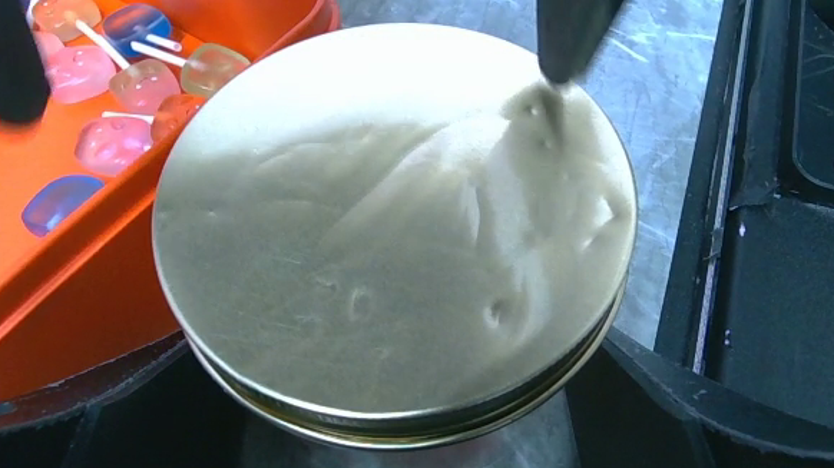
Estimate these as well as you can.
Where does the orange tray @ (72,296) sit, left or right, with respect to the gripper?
left

